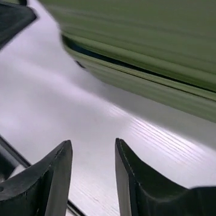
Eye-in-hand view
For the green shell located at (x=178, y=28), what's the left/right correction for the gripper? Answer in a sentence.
The left/right gap between the gripper fingers and the green shell located at (x=178, y=28) measures 6.2 centimeters right.
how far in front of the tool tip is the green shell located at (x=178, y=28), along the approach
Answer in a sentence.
Along where the gripper points, the separation between its tips and the green shell located at (x=178, y=28) is 7.9 centimeters.
